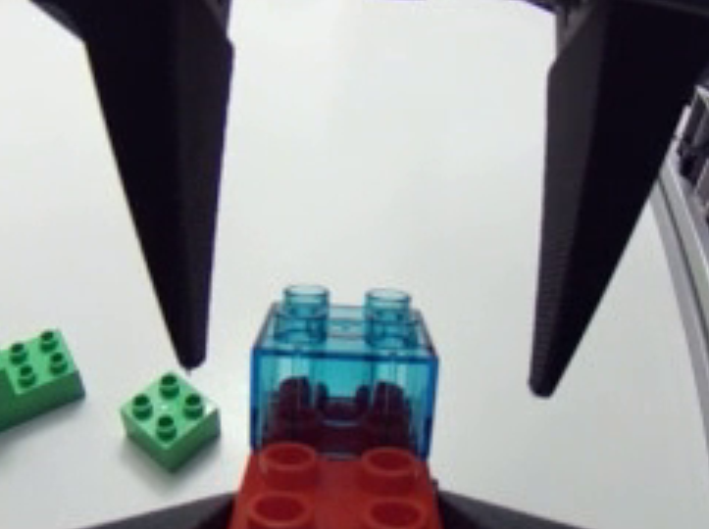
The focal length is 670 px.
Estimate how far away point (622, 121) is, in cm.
10.6
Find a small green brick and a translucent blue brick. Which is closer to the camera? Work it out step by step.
Small green brick: at (169, 412), depth ≈ 27.9 cm
Translucent blue brick: at (345, 362), depth ≈ 11.2 cm
Depths: 11.2 < 27.9
Closer: translucent blue brick
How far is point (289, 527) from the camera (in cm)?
8.9
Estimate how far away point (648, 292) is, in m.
0.390
